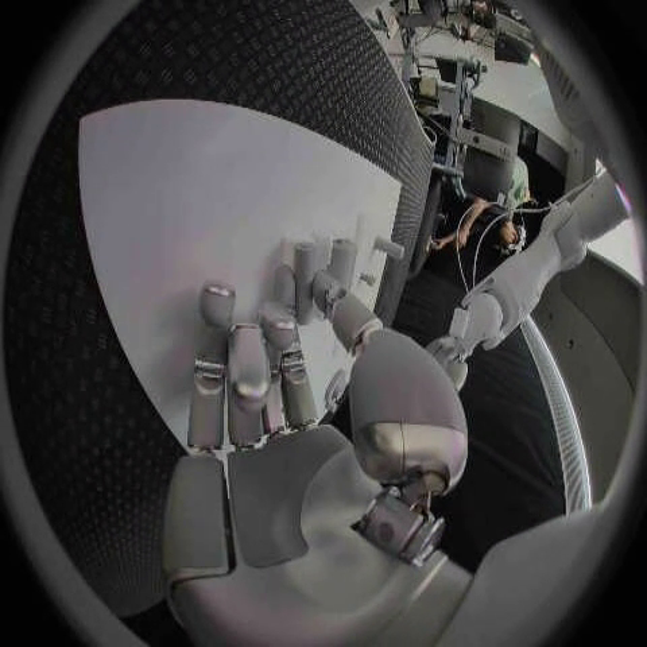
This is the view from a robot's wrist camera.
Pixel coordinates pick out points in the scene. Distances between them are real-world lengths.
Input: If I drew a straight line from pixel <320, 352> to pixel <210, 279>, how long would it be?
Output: I get 169 millimetres.
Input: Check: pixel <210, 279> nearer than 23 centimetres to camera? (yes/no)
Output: yes
